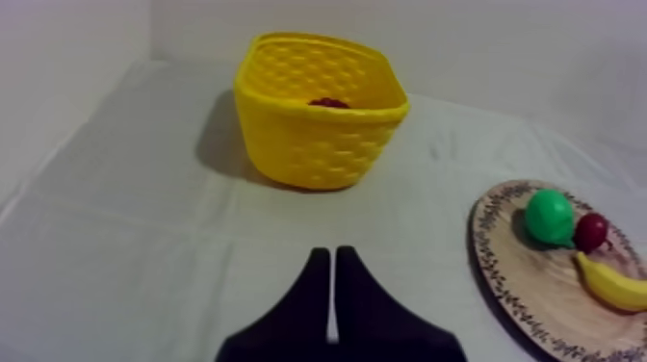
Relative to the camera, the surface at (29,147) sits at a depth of 14.1 inches.
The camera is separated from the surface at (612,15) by 21.7 inches.
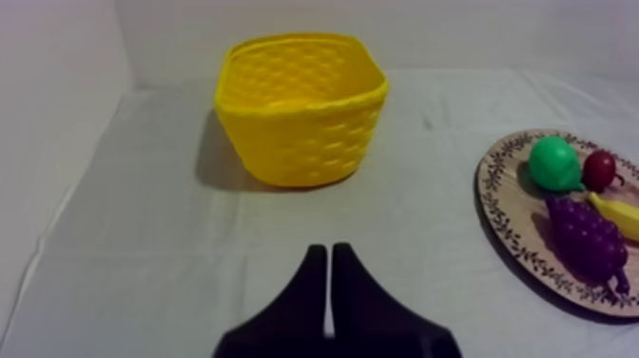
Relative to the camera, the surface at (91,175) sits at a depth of 18.5 inches.
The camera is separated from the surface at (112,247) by 14.5 inches.
